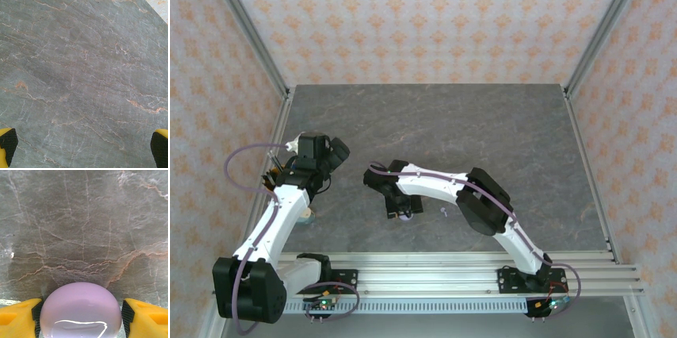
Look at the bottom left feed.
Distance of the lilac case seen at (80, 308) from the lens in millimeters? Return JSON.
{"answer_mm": 75}

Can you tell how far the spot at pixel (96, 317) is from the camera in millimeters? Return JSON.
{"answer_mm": 76}

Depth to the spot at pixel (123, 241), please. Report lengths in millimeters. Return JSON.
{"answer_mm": 76}

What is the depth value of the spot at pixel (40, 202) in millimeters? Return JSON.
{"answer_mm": 65}

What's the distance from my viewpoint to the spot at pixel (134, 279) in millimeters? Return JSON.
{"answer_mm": 88}

